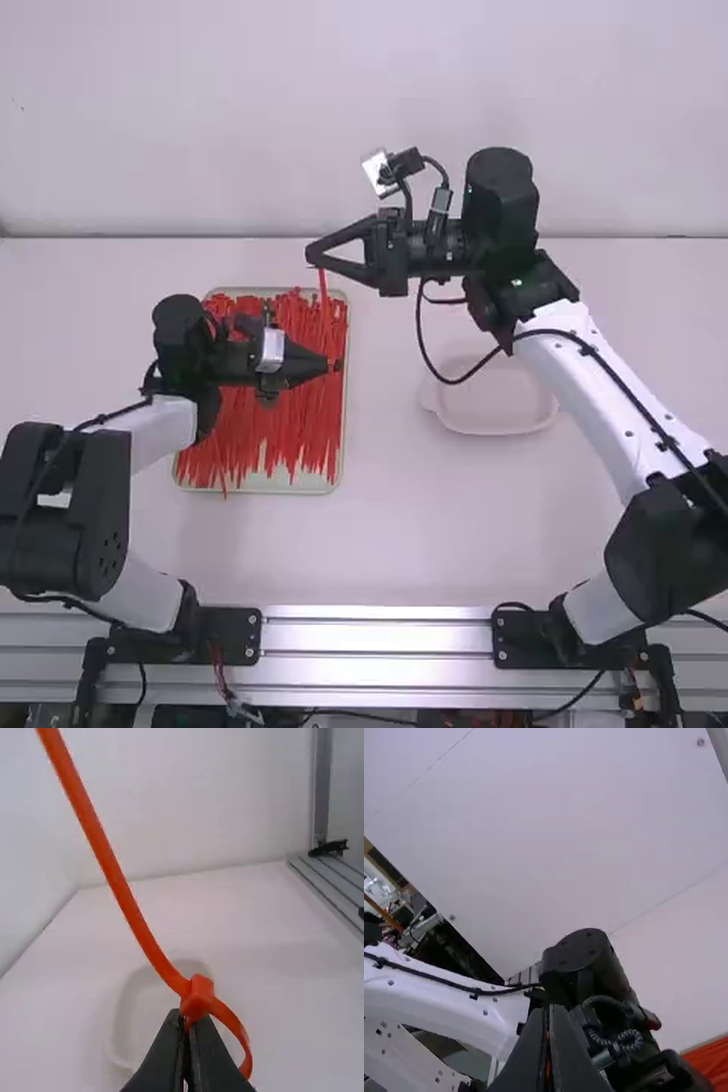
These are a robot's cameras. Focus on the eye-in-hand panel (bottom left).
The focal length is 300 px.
straight-line distance the surface at (x=51, y=856) to the surface at (x=363, y=858): 92.0cm
the surface at (x=288, y=802) depth (from camera): 85.8cm
extra depth of the surface at (x=363, y=858) over the surface at (x=16, y=1035): 43.8cm
closest between the surface at (x=82, y=961) and the surface at (x=51, y=856): the surface at (x=82, y=961)
depth of the surface at (x=76, y=935): 68.4cm
the surface at (x=345, y=936) depth from viewpoint: 51.4cm
